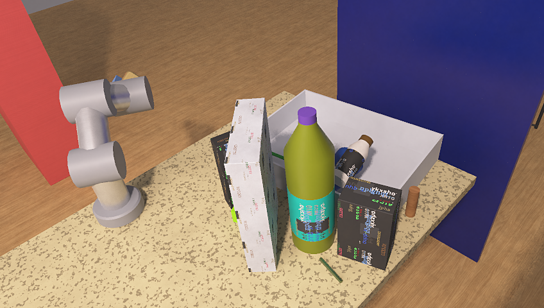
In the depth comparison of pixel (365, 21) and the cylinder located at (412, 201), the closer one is the cylinder located at (412, 201).
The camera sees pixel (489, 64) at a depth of 104.8 centimetres.
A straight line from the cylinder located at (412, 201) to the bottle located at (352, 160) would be 14.6 centimetres long.
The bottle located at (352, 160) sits 83.4 centimetres from the camera.
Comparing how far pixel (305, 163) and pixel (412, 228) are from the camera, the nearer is pixel (305, 163).
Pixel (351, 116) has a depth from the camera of 107.3 centimetres.
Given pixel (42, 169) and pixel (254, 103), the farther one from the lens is pixel (42, 169).
